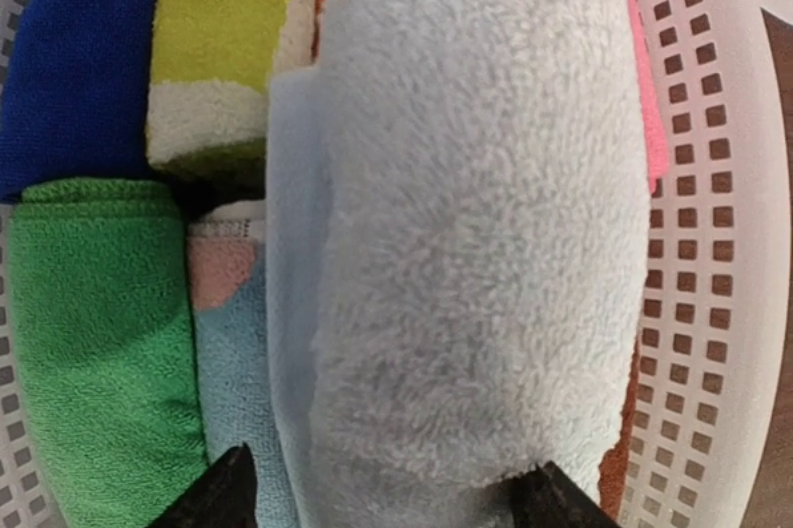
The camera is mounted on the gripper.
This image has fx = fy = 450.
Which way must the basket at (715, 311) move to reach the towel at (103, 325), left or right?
left
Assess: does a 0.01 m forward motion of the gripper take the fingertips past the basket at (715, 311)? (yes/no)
No
